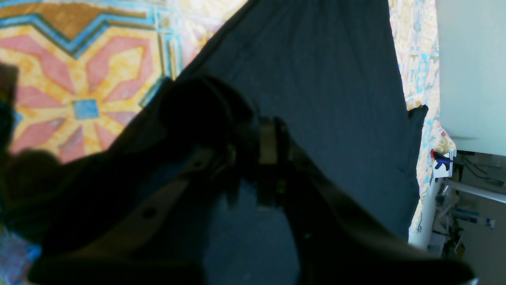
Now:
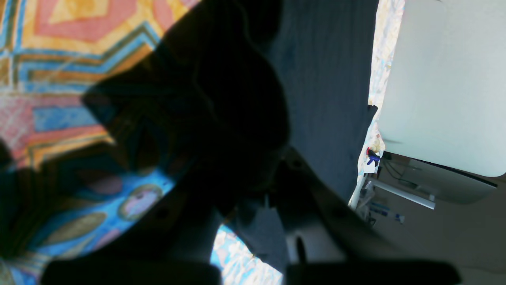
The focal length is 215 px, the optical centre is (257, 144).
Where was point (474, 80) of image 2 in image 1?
out of view
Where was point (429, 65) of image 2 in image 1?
[487, 45]
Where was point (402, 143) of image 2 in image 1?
[477, 138]
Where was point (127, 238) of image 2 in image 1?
on the gripper
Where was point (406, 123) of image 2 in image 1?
[476, 115]
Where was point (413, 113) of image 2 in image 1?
[481, 103]
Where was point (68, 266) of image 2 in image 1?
on the gripper
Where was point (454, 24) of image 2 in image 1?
out of view
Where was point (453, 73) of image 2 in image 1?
out of view
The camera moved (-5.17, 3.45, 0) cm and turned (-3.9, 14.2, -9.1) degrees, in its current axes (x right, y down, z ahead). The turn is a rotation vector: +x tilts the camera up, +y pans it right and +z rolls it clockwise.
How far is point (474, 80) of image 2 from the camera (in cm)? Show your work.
In image 1: out of view, so can't triangulate
Depth by eye ≈ 60.5 cm
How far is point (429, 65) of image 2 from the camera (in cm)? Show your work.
In image 1: (487, 45)
Lens distortion: too large to triangulate
Depth by eye ≈ 65.0 cm
